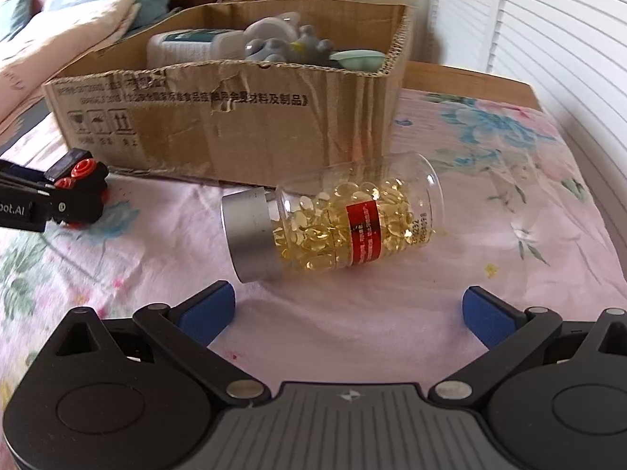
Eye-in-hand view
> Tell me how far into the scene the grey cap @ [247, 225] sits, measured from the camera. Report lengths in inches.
It's 5.3 inches away.
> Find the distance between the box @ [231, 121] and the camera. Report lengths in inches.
Approximately 6.9 inches.
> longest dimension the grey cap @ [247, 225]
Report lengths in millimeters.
38 millimeters.
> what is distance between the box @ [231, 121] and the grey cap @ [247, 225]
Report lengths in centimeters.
Roughly 6.9 centimeters in a straight line.
